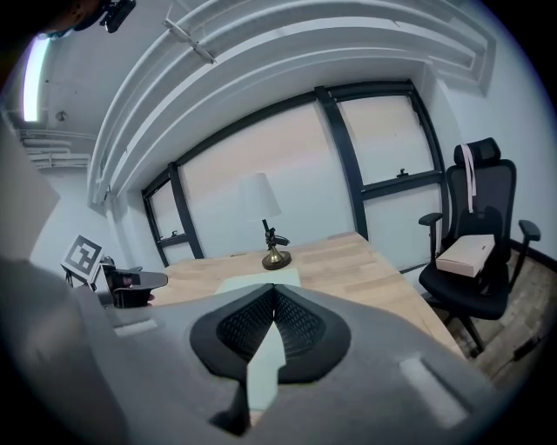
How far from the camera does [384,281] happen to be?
25.5cm

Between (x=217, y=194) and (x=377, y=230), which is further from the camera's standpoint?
(x=217, y=194)

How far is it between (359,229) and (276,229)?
2.105 feet

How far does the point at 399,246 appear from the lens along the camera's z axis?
2.772 ft

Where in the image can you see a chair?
(480, 301)

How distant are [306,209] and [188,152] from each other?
1307 millimetres

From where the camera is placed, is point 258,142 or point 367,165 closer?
point 367,165

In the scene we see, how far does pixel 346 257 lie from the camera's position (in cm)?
42.3

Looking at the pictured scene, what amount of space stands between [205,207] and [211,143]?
2.034 ft

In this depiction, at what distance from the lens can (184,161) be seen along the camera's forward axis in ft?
3.823

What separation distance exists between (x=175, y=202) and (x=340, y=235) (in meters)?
1.760

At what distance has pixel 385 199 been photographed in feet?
2.672

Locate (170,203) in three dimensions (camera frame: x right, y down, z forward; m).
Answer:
(-1.369, -0.224, 1.399)

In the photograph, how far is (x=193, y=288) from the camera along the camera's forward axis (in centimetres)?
47.6

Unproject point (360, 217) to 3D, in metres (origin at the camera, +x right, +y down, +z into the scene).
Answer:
(0.586, -0.026, 0.844)

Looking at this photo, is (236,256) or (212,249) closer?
(236,256)

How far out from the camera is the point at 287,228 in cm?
105.5

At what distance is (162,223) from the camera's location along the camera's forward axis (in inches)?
60.53
